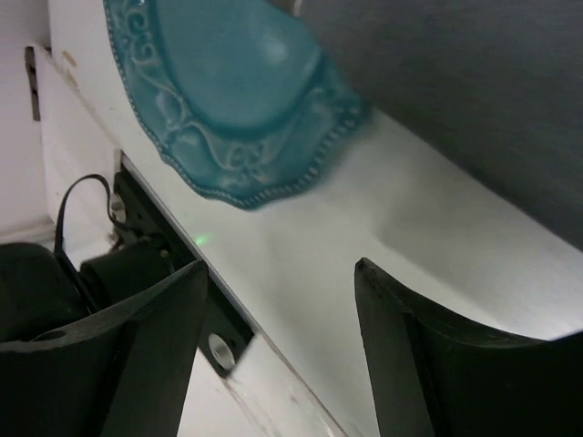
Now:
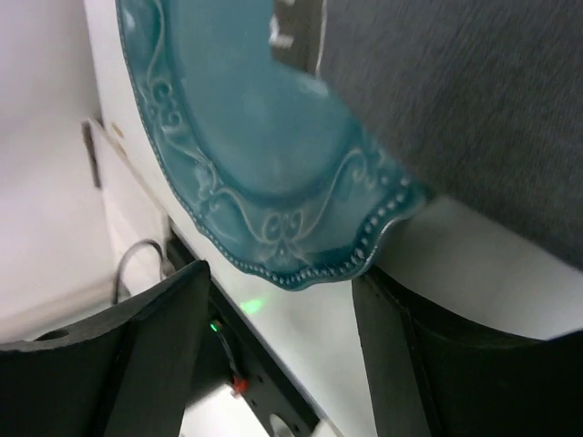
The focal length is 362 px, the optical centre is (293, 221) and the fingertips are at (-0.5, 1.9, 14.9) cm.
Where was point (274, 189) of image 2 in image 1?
[242, 123]
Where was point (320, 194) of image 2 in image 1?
[283, 126]
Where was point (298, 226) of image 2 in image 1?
[261, 154]
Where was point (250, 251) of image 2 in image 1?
[213, 178]
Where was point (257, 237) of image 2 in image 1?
[221, 164]
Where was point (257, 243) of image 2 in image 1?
[220, 170]
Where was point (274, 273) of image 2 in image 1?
[235, 196]
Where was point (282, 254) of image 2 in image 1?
[245, 178]
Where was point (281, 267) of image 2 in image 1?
[243, 189]
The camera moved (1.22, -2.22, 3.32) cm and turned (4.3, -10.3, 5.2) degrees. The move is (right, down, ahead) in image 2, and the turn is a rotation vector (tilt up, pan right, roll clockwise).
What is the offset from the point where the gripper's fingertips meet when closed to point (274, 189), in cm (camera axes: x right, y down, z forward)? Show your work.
In image 1: (242, 123)
Lens distortion: small
Without the rotation = (242, 123) rotated by (-4.3, 10.3, -5.2) degrees = (300, 154)
Disparity in y = 154 - 189 = -35 px
Pixels from centre = 154 - 221 = -67 px
Depth = (focal length × move down - pixels from centre × move ahead) / disparity = (362 × (-2.22) - (-67) × 3.32) / (-35) = (-803.64 - (-222.44)) / (-35) = -581.2 / (-35) = 16.6 cm
Right of the camera = (x - centre x) × depth / focal length = (274 - 293) × 16.6 / 362 = -0.9 cm
Down from the camera = (y - centre y) × depth / focal length = (189 - 221) × 16.6 / 362 = -1.5 cm
Offset = (right, down, depth) - fingertips = (-0.9, -1.5, 16.6) - (-0.5, 1.9, 14.9) = (-0.4, -3.4, 1.7) cm
If I closed now, would that point be between the fingertips? no
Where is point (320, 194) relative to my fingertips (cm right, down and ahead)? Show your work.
In image 1: (283, 126)
Lens distortion: small
Without the rotation = (283, 126) rotated by (-4.3, 10.3, -5.2) degrees = (341, 152)
Disparity in y = 152 - 194 = -42 px
Pixels from centre = 152 - 221 = -69 px
Depth = (focal length × move down - pixels from centre × move ahead) / disparity = (362 × (-2.22) - (-69) × 3.32) / (-42) = (-803.64 - (-229.08)) / (-42) = -574.56 / (-42) = 13.7 cm
Right of the camera = (x - centre x) × depth / focal length = (320 - 293) × 13.7 / 362 = 1.0 cm
Down from the camera = (y - centre y) × depth / focal length = (194 - 221) × 13.7 / 362 = -1.0 cm
Offset = (right, down, depth) - fingertips = (1.0, -1.0, 13.7) - (-0.5, 1.9, 14.9) = (1.5, -2.9, -1.2) cm
If I closed now, would that point be between the fingertips? no
